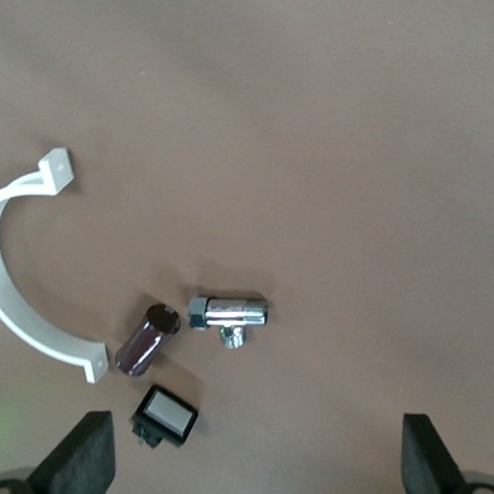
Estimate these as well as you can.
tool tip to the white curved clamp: 311 mm.
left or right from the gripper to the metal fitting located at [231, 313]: Left.
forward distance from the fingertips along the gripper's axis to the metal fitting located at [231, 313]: 201 mm.
